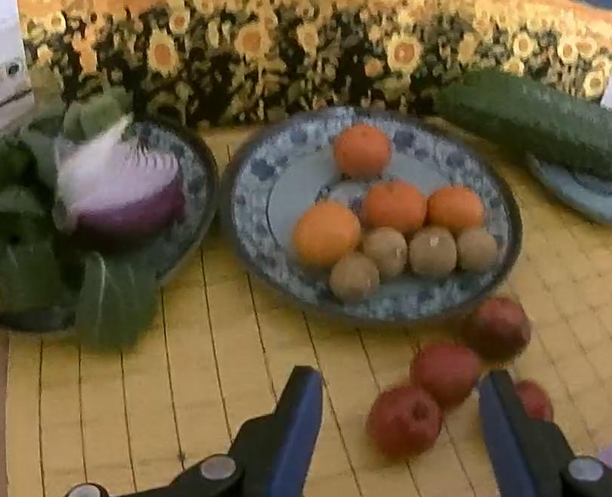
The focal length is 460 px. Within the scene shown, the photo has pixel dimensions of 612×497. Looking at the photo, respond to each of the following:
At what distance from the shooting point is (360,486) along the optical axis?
0.174 meters

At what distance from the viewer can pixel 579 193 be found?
29.6 cm

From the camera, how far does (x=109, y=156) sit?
0.714ft

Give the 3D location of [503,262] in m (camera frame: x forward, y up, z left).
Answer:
(0.234, -0.008, -0.107)

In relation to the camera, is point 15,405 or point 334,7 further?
point 334,7

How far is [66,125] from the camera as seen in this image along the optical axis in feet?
0.849

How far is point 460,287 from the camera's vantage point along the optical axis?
9.05 inches

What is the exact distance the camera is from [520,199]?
0.967 ft

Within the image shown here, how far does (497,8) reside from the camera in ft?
0.966

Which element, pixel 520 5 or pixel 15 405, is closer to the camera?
pixel 15 405

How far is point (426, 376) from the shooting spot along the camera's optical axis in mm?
186

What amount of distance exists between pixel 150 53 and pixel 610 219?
1.112 feet

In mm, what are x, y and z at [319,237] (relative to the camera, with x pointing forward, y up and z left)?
(222, 5, -6)

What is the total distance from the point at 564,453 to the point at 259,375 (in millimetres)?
153

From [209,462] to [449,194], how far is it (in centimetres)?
20.3

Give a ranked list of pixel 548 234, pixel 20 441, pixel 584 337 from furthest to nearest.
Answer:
pixel 548 234 > pixel 584 337 > pixel 20 441

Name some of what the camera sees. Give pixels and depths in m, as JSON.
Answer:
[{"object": "blue patterned plate", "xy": [281, 171], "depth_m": 0.288}, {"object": "small plate", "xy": [598, 201], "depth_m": 0.294}, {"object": "halved red onion", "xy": [123, 193], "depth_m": 0.206}, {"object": "yellow grid mat", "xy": [131, 396], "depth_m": 0.198}]

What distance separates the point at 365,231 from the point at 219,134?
0.145 meters
